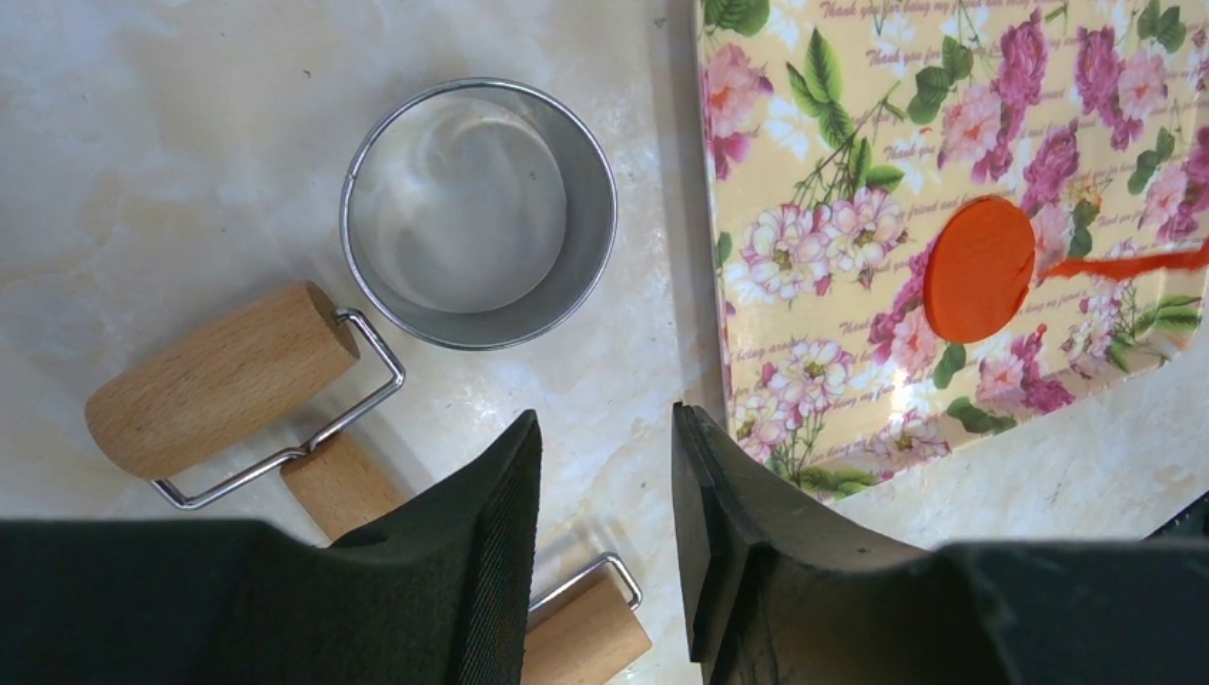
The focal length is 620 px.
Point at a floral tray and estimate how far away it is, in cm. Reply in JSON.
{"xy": [891, 107], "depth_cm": 23.2}
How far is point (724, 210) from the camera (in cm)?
21.9
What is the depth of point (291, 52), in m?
0.160
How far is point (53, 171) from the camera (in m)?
0.149
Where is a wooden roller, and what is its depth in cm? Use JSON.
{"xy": [254, 363], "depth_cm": 15.1}
